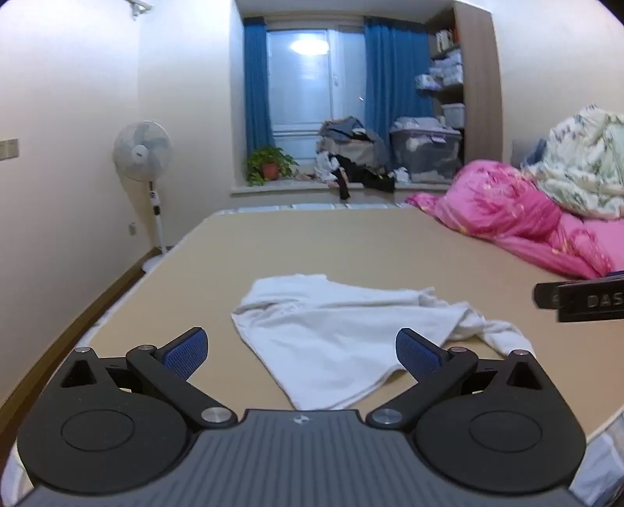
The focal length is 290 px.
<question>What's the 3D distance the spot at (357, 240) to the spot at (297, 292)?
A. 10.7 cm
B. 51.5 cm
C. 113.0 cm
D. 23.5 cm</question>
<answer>B. 51.5 cm</answer>
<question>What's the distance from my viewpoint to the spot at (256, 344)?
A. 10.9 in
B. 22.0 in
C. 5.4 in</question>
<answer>B. 22.0 in</answer>
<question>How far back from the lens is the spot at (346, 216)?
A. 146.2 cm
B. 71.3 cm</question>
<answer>A. 146.2 cm</answer>
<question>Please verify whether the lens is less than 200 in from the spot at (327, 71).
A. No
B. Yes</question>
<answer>B. Yes</answer>
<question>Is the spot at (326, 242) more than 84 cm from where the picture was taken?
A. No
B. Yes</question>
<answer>B. Yes</answer>
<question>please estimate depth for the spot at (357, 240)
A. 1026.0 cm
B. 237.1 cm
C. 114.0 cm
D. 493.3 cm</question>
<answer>C. 114.0 cm</answer>
